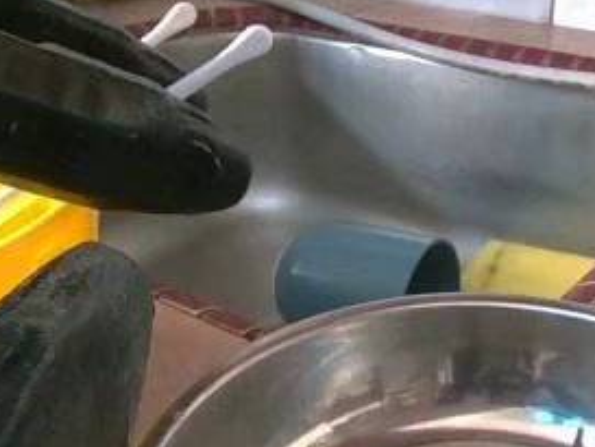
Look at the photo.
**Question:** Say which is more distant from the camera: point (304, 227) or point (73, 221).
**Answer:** Point (304, 227).

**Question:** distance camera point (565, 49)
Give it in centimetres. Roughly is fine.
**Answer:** Roughly 54 cm.

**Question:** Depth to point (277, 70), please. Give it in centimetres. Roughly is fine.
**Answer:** Roughly 65 cm.

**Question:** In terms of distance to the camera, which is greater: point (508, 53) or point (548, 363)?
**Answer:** Point (508, 53).

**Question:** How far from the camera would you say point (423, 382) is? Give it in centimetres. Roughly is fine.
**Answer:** Roughly 21 cm.

